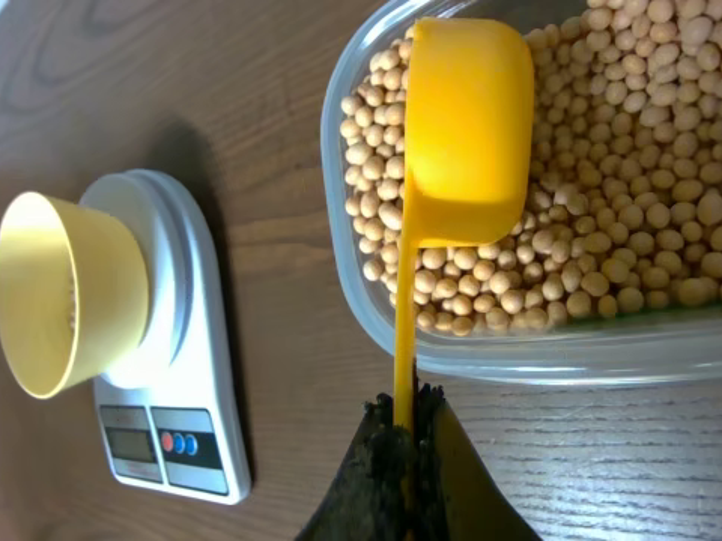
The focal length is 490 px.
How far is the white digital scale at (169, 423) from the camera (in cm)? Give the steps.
True span ≈ 21.4 cm
Edges: (131, 170), (180, 494)
Apparent span = √((180 − 131)² + (494 − 170)²) = 328 px
Depth = focal length × true span / apparent span = 490 × 21.4 / 328 = 32.0 cm
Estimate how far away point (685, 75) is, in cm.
13.4
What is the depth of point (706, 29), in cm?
12.6
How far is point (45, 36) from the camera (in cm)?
45.5
